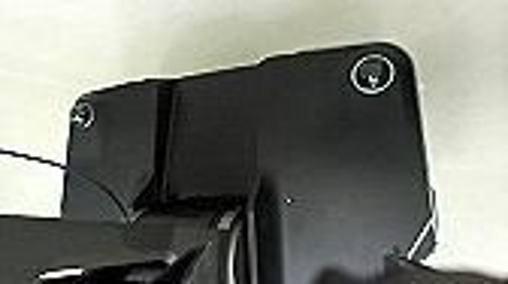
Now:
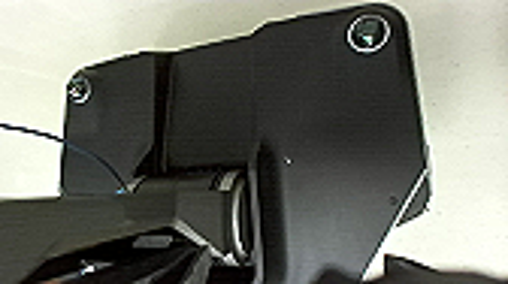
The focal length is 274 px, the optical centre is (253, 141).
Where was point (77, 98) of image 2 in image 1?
[80, 124]
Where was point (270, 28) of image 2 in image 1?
[274, 62]
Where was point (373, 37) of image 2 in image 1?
[377, 79]
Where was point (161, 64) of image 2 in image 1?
[164, 92]
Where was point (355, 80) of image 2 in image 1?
[358, 120]
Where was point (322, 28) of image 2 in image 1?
[325, 65]
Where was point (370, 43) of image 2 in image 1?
[373, 85]
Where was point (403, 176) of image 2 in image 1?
[407, 223]
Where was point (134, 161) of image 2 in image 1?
[134, 191]
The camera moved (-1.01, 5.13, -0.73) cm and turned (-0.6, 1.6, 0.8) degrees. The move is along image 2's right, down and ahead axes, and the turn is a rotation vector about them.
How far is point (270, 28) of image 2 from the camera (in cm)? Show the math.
Match in image 1: (274, 62)
Lens distortion: small
With the camera's turn undone = (274, 62) rotated by (0.6, -1.6, -0.8) degrees = (265, 59)
Disparity in y = 59 - 28 = 31 px
Pixels from centre = 59 - 141 = -82 px
Depth = (focal length × move down - pixels from centre × move ahead) / disparity = (274 × 5.13 - (-82) × (-0.73)) / 31 = (1405.62 - 59.86) / 31 = 1345.76 / 31 = 43.4 cm
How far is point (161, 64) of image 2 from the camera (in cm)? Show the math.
Match in image 1: (164, 92)
Lens distortion: small
With the camera's turn undone = (164, 92) rotated by (0.6, -1.6, -0.8) degrees = (155, 90)
Disparity in y = 90 - 64 = 26 px
Pixels from centre = 90 - 141 = -51 px
Depth = (focal length × move down - pixels from centre × move ahead) / disparity = (274 × 5.13 - (-51) × (-0.73)) / 26 = (1405.62 - 37.23) / 26 = 1368.39 / 26 = 52.6 cm
